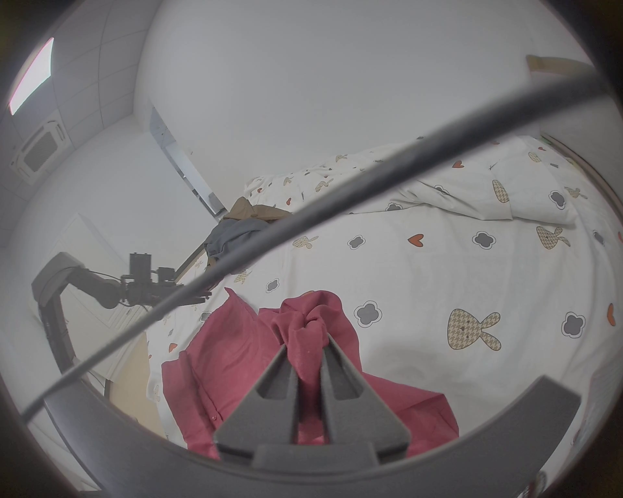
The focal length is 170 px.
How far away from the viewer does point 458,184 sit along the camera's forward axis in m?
0.28

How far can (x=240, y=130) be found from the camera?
112.1 cm

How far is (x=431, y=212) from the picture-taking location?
0.35 metres

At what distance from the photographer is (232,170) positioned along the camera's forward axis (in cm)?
149.9

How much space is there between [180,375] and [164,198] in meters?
3.27

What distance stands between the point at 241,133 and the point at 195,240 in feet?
8.20

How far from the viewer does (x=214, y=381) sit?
0.907 ft

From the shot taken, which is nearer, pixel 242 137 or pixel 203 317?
pixel 203 317

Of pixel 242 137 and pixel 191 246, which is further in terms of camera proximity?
pixel 191 246

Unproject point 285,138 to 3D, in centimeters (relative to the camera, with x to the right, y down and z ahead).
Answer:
(-17.0, -74.9, 100.8)

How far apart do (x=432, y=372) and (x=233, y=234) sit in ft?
2.07

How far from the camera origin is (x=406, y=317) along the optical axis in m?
0.23

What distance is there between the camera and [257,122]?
1.01 meters

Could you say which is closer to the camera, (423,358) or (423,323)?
(423,358)

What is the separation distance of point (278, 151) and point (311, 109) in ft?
1.34

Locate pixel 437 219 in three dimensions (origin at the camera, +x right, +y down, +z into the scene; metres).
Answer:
(0.289, -0.067, 0.327)

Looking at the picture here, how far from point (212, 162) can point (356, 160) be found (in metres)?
1.63

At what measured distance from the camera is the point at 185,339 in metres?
0.42

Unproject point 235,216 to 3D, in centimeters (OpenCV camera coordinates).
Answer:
(-30.8, -13.4, 64.9)

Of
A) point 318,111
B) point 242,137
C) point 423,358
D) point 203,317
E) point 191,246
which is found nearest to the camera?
point 423,358

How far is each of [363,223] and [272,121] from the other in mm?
1024

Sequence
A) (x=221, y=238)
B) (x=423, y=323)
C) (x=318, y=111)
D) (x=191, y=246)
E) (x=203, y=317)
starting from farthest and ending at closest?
(x=191, y=246)
(x=318, y=111)
(x=221, y=238)
(x=203, y=317)
(x=423, y=323)

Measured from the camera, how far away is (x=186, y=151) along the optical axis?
5.344 ft
